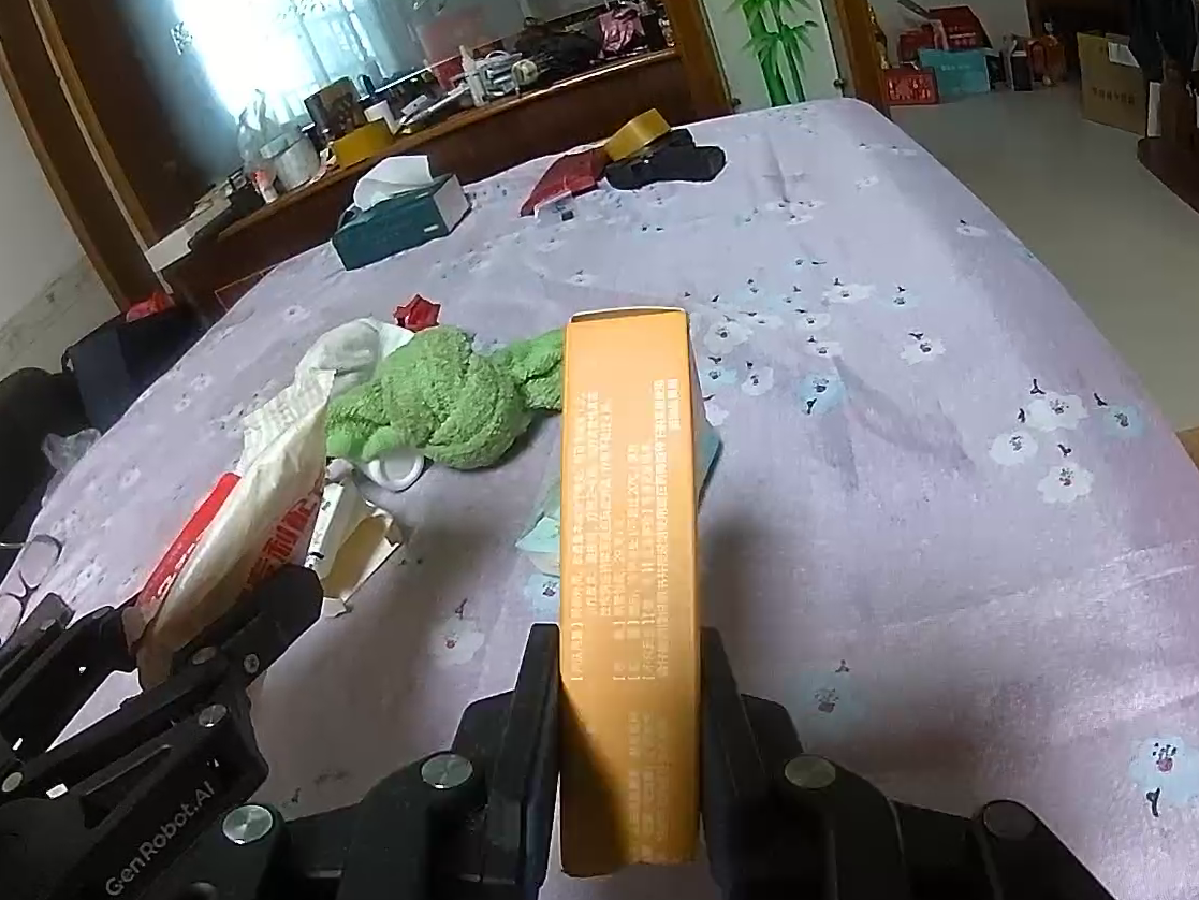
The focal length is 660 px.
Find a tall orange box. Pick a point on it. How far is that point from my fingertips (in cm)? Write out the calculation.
Where the fingertips would meet: pixel (621, 655), depth: about 12.9 cm
Tall orange box: pixel (631, 396), depth: about 11.7 cm
Ahead = object depth - fingertip depth = 11.7 - 12.9 = -1.2 cm
Right of the fingertips: about 0.2 cm
Down from the fingertips: about -5.0 cm
Straight-line distance = sqrt(ahead^2 + right^2 + down^2) = sqrt((-1.2)^2 + 0.2^2 + (-5.0)^2) = 5.1 cm
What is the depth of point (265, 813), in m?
0.07
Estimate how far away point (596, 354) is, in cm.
12.0
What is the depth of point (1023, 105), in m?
2.78
